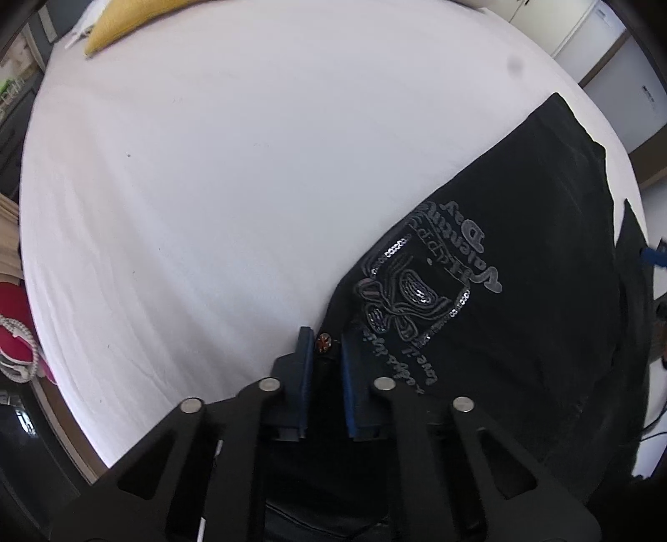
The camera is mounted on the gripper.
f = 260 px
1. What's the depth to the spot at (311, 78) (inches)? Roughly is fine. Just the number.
9
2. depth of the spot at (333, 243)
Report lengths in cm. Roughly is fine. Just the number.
18
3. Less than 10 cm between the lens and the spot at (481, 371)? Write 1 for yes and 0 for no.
0
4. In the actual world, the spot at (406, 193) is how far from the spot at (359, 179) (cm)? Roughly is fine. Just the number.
4
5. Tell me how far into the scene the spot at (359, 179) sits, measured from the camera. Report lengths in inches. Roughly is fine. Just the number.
8
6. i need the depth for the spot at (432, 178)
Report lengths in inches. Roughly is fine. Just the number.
8
